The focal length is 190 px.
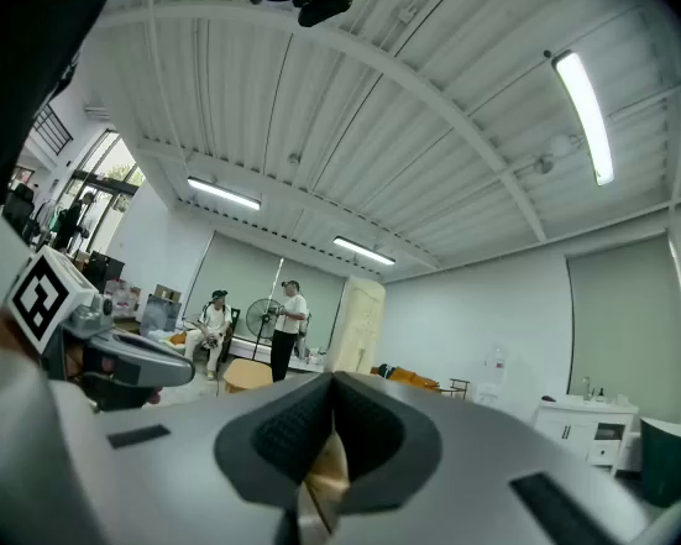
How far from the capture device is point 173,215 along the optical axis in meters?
3.584

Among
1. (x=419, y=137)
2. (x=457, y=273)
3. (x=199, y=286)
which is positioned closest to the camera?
(x=419, y=137)

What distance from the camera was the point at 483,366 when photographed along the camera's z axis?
77.38 inches

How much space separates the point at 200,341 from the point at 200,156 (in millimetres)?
2947

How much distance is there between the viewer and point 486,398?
5.634 ft

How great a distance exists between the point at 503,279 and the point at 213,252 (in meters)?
6.094

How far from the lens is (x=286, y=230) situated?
4077 mm

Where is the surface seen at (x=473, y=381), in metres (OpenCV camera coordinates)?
(2.091, 1.659, 2.311)

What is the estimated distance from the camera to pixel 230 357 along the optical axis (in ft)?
11.428

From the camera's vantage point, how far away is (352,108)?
4.552ft

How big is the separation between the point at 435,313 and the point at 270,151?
3.914 metres

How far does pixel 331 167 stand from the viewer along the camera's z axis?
7.053ft

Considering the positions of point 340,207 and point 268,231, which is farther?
point 268,231

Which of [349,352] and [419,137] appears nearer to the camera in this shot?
[349,352]

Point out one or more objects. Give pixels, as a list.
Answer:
- tube (359, 323)

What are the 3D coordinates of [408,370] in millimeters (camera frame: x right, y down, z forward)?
(1432, 2018, 3512)

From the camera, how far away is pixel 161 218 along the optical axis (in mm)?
3425

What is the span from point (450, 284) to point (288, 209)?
340.4cm
